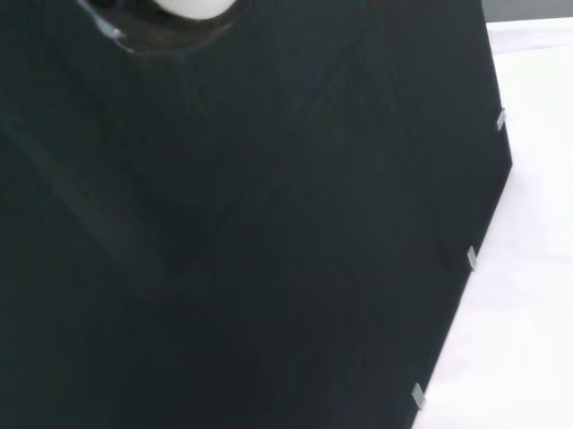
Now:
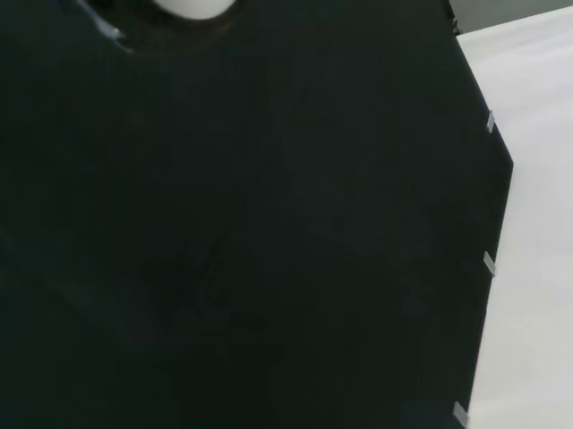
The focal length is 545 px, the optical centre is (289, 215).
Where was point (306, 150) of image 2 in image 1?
[331, 117]
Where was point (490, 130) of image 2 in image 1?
[498, 128]
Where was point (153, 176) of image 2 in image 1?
[185, 117]
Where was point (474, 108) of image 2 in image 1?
[489, 103]
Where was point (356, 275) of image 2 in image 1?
[353, 250]
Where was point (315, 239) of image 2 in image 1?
[323, 208]
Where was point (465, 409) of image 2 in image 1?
[422, 391]
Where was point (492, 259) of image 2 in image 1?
[475, 254]
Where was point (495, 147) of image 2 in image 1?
[500, 146]
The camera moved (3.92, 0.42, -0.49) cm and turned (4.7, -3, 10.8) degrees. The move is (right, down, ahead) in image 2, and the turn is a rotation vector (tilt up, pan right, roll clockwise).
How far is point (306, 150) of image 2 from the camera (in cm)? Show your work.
Match in image 1: (331, 117)
Lens distortion: small
With the camera's turn undone = (331, 117) rotated by (-4.7, 3, -10.8) degrees = (344, 153)
Disparity in x = 344 - 306 = 38 px
Pixels from centre = 344 - 289 = 55 px
Depth = (focal length × move right - pixels from centre × move ahead) / disparity = (545 × 3.92 - 55 × (-0.49)) / 38 = (2136.4 - (-26.95)) / 38 = 2163.35 / 38 = 56.9 cm
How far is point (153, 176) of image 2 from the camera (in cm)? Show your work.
Match in image 1: (185, 117)
Lens distortion: small
With the camera's turn undone = (185, 117) rotated by (-4.7, 3, -10.8) degrees = (203, 181)
Disparity in x = 203 - 153 = 50 px
Pixels from centre = 203 - 289 = -86 px
Depth = (focal length × move right - pixels from centre × move ahead) / disparity = (545 × 3.92 - (-86) × (-0.49)) / 50 = (2136.4 - 42.14) / 50 = 2094.26 / 50 = 41.9 cm
